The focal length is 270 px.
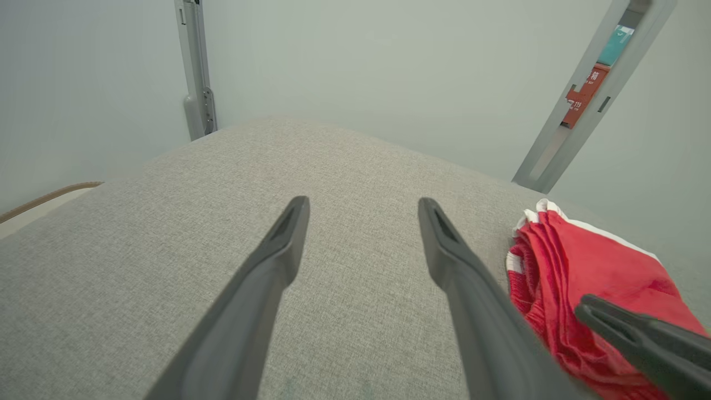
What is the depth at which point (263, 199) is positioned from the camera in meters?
0.287

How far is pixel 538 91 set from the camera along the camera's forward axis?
23.32 inches

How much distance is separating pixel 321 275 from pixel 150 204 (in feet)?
0.623

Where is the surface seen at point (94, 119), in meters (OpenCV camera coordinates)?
(-0.557, -0.154, 0.553)

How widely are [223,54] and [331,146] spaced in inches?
25.12

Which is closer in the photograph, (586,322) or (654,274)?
(586,322)

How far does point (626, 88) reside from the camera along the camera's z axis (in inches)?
20.79

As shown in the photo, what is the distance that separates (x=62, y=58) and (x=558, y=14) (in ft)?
3.115

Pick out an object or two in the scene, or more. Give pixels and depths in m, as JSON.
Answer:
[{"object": "garment", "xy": [583, 266], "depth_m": 0.212}]

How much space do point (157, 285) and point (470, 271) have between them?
0.229 meters

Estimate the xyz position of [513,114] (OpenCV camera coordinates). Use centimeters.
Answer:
(37.5, -18.2, 63.3)

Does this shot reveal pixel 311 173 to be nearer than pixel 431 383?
No

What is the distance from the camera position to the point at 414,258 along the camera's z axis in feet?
0.823

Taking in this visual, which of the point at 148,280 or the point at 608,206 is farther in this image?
the point at 608,206

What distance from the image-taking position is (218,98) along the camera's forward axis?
0.895m

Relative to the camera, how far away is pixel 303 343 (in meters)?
0.184

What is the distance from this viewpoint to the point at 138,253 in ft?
0.720

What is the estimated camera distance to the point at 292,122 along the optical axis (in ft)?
1.568
